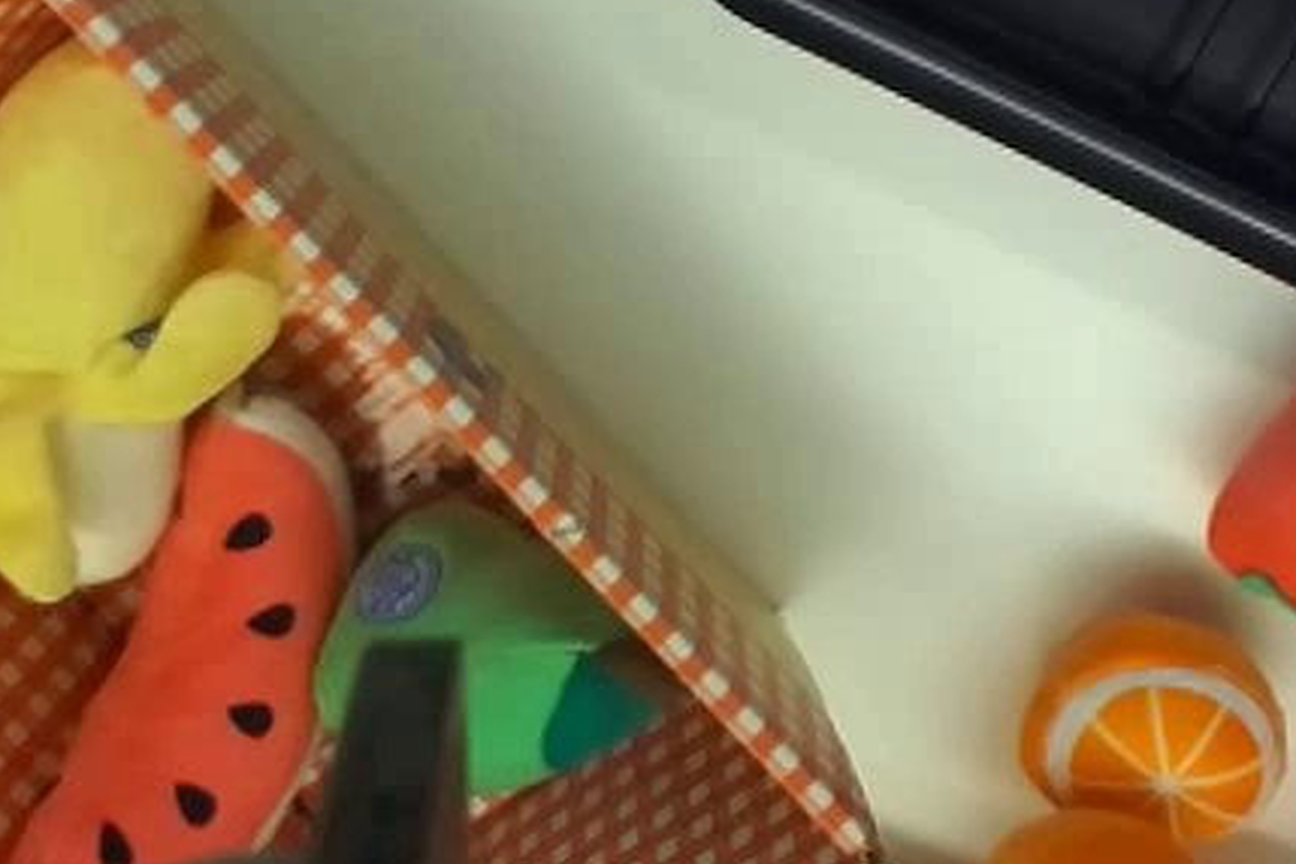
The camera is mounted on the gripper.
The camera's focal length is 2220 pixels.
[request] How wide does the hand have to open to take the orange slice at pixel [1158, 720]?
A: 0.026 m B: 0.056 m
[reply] B
